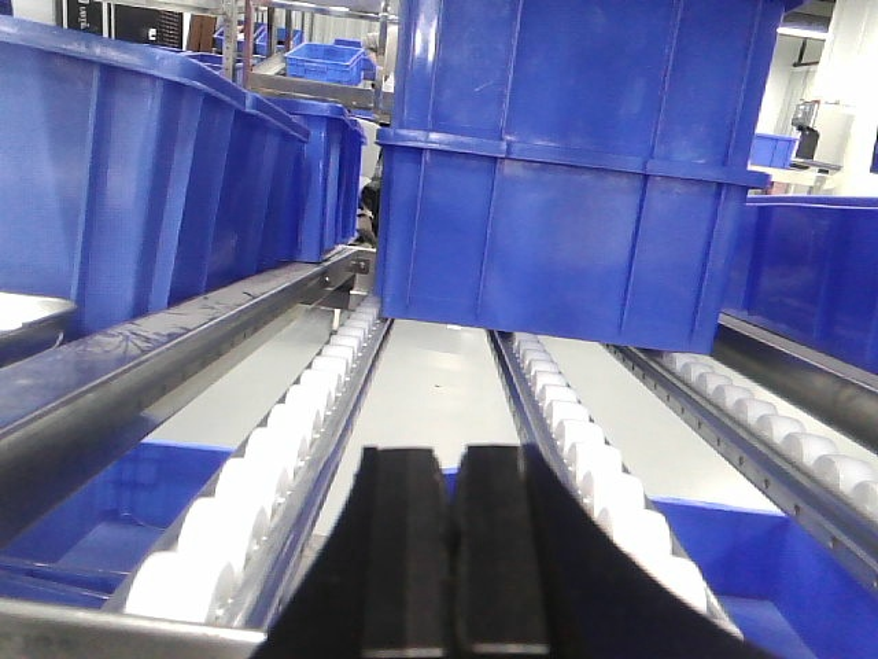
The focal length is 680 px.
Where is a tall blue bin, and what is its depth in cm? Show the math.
Location: (576, 234)
Endpoints: (380, 134), (765, 179)
Size in the image = √((765 − 380)² + (179 − 134)²) = 388 px
True size ≈ 32.3 cm
Depth = focal length × true size ÷ size in the image = 680 × 32.3 ÷ 388 = 56.6 cm
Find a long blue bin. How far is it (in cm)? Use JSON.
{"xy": [152, 165], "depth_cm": 38.5}
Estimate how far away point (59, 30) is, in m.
0.349
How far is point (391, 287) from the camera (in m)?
0.645
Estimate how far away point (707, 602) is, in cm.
24.9
